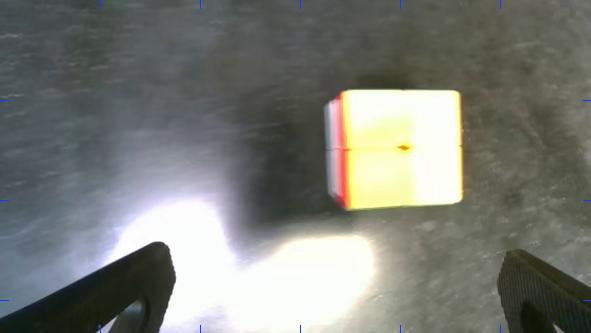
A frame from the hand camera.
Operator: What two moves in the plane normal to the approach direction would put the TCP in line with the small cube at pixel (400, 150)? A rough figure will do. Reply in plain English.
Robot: To point right at the small cube at pixel (400, 150), I need to shift 1 inch to the right and 0 inches up.
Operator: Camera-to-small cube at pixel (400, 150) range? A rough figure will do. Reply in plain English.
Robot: The estimated depth of the small cube at pixel (400, 150) from the camera is 6 inches.
